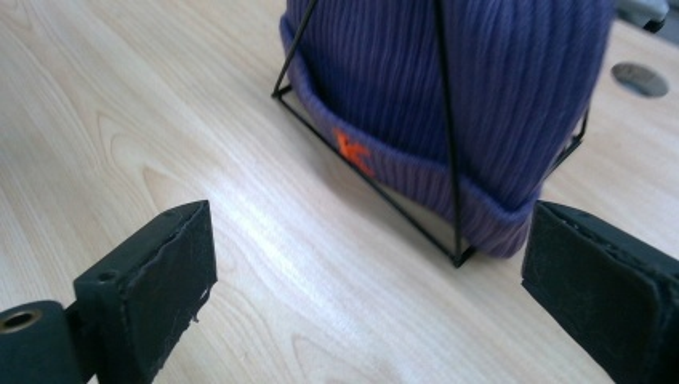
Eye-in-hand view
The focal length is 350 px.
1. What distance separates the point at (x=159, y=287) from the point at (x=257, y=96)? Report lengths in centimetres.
About 23.7 cm
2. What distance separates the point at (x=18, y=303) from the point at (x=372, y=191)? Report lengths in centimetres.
About 21.2 cm
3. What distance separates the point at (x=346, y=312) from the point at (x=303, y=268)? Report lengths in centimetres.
About 3.6 cm
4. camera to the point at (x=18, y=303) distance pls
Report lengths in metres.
About 0.188 m
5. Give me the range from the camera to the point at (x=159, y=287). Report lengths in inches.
About 2.6 in
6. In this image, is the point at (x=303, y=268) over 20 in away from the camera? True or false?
False
